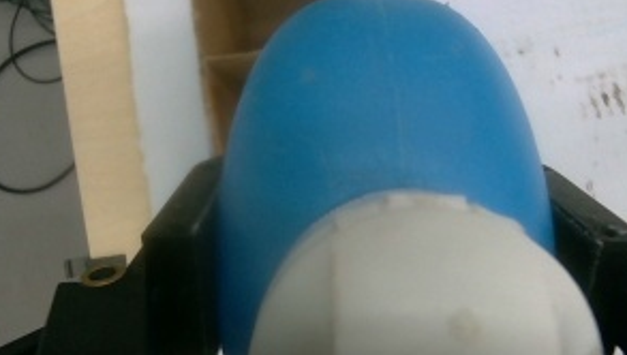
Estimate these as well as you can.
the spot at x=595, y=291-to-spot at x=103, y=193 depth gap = 41.1cm
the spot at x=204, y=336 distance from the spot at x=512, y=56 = 42.2cm
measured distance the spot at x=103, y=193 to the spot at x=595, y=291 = 48.8cm
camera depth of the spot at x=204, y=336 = 7.8cm
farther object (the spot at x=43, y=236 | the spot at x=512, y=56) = the spot at x=43, y=236
